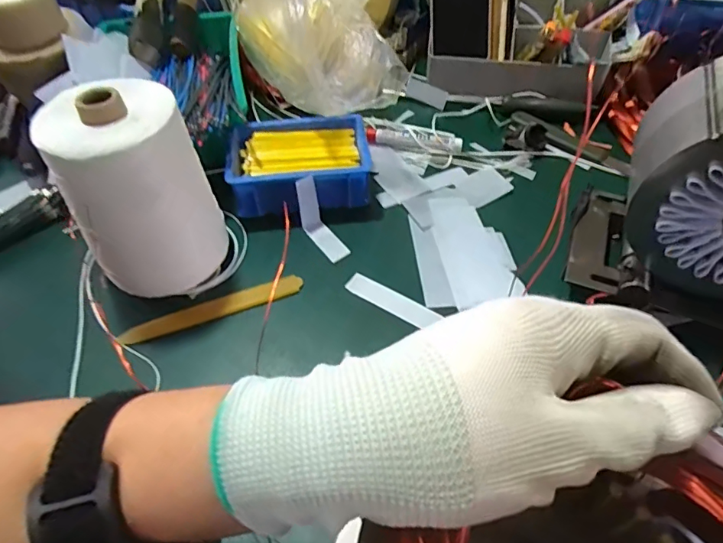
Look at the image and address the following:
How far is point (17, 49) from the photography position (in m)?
0.531

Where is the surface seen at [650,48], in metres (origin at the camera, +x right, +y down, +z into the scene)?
(0.407, -0.314, 0.695)

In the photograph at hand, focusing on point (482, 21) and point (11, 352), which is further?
point (482, 21)

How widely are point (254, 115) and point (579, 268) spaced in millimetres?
422

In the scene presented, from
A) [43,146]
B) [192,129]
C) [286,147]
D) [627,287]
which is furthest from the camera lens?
[286,147]

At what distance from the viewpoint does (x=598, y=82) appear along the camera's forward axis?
0.603 meters

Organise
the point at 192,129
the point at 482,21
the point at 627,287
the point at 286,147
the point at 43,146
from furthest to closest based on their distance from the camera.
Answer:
the point at 482,21, the point at 286,147, the point at 192,129, the point at 627,287, the point at 43,146

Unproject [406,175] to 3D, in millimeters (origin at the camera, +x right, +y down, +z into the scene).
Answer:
(52, -109, 560)

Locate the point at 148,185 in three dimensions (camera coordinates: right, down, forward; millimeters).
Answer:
(-164, -66, 381)

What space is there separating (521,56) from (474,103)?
0.079 metres

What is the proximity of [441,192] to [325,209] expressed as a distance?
0.132 m

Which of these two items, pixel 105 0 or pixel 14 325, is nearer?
pixel 14 325

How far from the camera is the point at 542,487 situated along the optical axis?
0.471 feet

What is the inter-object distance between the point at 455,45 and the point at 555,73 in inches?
5.09

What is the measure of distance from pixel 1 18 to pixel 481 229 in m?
0.522

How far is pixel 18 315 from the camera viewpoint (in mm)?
496

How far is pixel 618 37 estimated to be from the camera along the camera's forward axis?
74.6 centimetres

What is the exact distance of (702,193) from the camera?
33.8 cm

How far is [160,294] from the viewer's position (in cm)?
45.0

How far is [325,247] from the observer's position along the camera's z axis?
49.9 centimetres

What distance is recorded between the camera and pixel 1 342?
0.492m

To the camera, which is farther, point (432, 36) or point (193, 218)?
point (432, 36)

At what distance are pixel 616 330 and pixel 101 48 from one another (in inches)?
24.11
